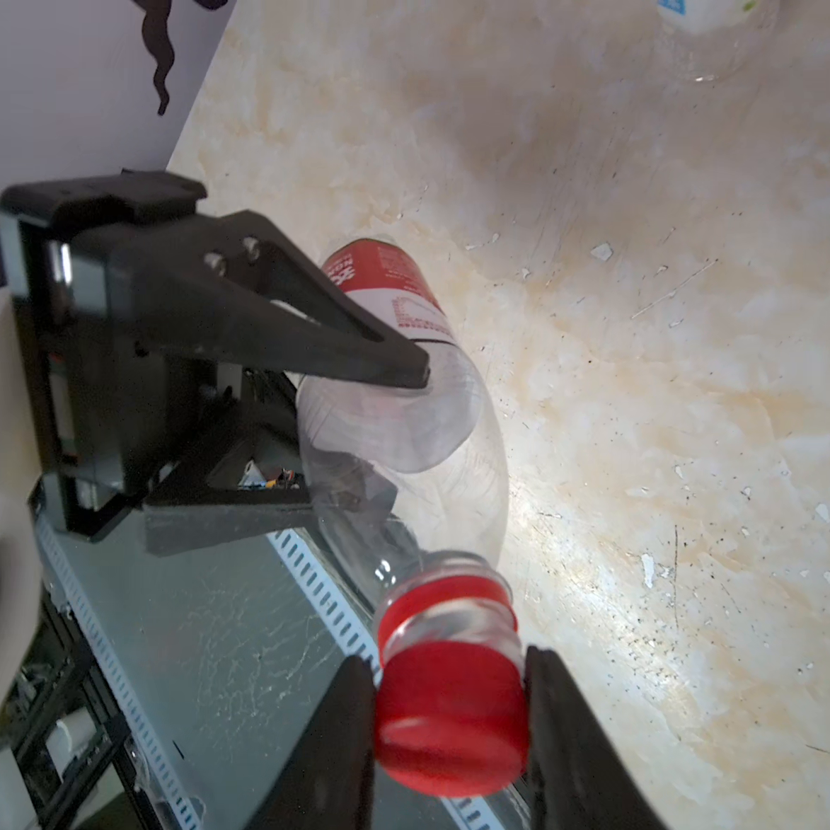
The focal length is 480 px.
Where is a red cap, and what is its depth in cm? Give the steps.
Pixel: (451, 715)
Edge pixels: (451, 642), (451, 797)
Size in pixels = 797 - 642 = 155 px
True size ≈ 2.6 cm
Distance = focal length · true size / size in pixels = 480 · 2.6 / 155 = 8.1 cm
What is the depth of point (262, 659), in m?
0.499
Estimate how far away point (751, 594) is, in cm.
29.5
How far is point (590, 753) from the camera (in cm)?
6.8
